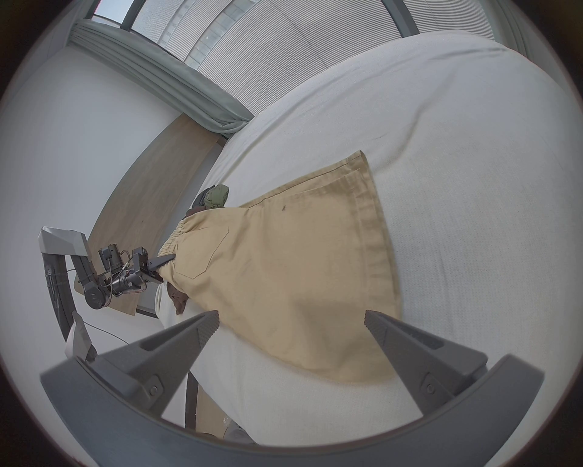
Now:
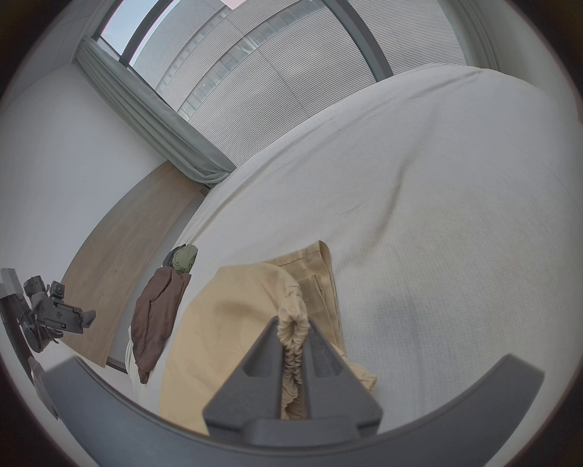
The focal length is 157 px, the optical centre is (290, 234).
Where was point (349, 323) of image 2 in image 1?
[381, 203]
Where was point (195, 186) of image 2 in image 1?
[212, 137]
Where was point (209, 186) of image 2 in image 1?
[226, 136]
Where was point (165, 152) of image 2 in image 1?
[180, 105]
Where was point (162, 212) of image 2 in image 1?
[183, 163]
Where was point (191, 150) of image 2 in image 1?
[207, 101]
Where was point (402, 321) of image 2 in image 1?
[418, 199]
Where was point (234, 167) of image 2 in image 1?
[252, 116]
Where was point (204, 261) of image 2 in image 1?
[239, 194]
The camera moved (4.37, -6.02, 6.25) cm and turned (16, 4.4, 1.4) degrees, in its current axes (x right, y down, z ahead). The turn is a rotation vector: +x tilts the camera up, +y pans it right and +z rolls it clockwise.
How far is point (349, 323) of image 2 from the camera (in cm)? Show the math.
Same point in image 1: (381, 203)
Lens distortion: too large to triangulate
Depth ≈ 11.0 cm
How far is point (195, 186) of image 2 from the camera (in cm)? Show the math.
Same point in image 1: (212, 137)
Lens distortion: too large to triangulate
Depth ≈ 118.0 cm
